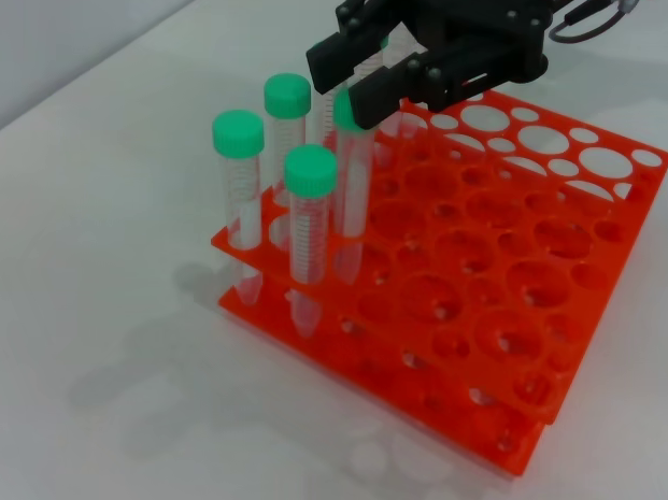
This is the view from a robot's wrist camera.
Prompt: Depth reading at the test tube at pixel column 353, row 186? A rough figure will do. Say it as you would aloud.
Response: thirty centimetres

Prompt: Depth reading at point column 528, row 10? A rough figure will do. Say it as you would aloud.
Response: twenty-five centimetres

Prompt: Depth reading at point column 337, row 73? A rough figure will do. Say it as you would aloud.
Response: thirty centimetres

